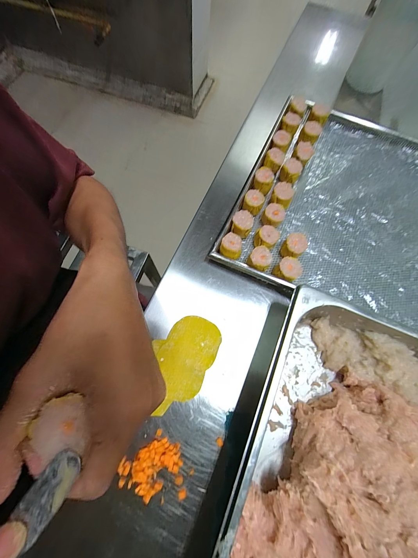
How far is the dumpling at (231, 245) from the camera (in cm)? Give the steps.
Endpoints: (230, 231), (230, 259)
Real size ≈ 4.6 cm
Size in pixels = 259 - 231 = 28 px
Focal length ≈ 220 px
Depth = focal length × real size / size in pixels = 220 × 4.6 / 28 = 36.1 cm
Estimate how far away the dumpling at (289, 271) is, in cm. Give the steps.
Endpoints: (275, 265), (300, 275)
Real size ≈ 4.3 cm
Size in pixels = √((300 - 275)² + (275 - 265)²) = 27 px
Depth = focal length × real size / size in pixels = 220 × 4.3 / 27 = 35.0 cm
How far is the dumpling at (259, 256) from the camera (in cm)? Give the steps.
Endpoints: (266, 247), (255, 269)
Real size ≈ 4.0 cm
Size in pixels = √((266 - 255)² + (269 - 247)²) = 25 px
Depth = focal length × real size / size in pixels = 220 × 4.0 / 25 = 35.2 cm
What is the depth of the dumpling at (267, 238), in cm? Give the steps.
Endpoints: (253, 237), (279, 237)
Real size ≈ 4.3 cm
Size in pixels = 279 - 253 = 26 px
Depth = focal length × real size / size in pixels = 220 × 4.3 / 26 = 36.4 cm
